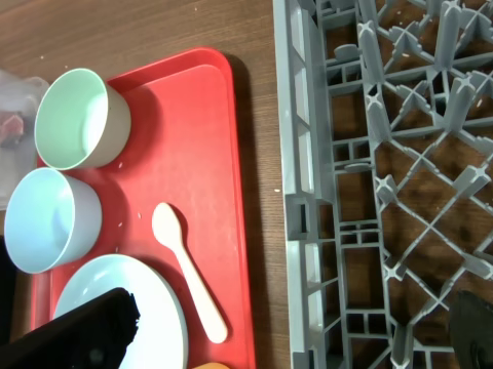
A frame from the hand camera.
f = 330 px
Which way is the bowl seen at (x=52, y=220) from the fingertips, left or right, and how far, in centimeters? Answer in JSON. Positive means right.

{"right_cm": -30.4}

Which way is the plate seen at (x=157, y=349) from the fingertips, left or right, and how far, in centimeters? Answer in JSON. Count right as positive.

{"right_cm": -13.6}

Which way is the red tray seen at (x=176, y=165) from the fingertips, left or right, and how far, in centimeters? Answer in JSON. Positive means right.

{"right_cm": -12.8}

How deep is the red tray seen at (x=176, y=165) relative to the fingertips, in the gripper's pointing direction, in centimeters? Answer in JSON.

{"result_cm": 27.0}

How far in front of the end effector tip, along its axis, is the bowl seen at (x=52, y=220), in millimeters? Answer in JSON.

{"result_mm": 289}

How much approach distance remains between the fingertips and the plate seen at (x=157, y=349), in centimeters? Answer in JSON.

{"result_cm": 16.3}

